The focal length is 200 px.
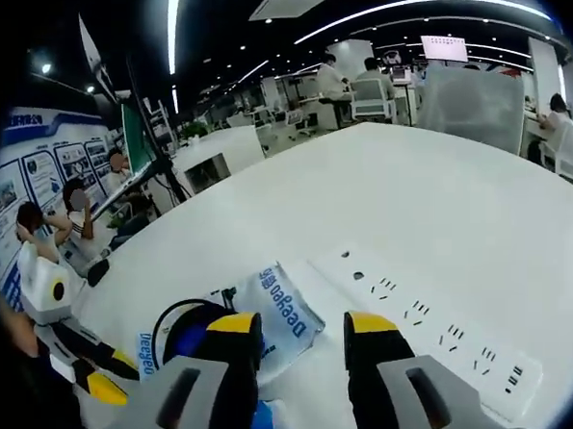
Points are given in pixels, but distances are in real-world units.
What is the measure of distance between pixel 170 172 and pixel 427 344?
2.873 feet

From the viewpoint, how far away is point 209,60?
3654 mm

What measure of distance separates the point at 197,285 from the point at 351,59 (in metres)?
5.505

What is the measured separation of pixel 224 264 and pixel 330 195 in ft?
0.900

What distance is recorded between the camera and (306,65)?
454.8 cm

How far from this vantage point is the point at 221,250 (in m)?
0.375

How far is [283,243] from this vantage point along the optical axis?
0.352 metres

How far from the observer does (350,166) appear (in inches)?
23.05

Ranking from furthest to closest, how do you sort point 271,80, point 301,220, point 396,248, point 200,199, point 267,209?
point 271,80 → point 200,199 → point 267,209 → point 301,220 → point 396,248

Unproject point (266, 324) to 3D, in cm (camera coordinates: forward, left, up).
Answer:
(21.6, 2.5, -13.1)

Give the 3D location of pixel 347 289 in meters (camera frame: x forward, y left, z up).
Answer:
(0.242, -0.078, -0.096)

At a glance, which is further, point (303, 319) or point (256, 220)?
point (256, 220)

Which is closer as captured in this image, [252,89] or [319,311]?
[319,311]

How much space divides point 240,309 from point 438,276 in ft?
0.901

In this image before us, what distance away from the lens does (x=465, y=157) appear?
0.515 metres

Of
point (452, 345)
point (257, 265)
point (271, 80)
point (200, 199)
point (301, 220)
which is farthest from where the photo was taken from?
point (271, 80)

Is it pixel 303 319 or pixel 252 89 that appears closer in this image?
pixel 303 319

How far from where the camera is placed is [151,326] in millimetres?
240

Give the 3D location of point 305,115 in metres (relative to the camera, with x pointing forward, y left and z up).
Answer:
(4.384, -0.429, 2.328)

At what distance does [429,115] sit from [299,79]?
520.1 centimetres

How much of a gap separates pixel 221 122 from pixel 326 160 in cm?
509.3

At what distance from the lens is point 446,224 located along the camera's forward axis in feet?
0.935

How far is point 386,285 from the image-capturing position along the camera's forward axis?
22.9 cm
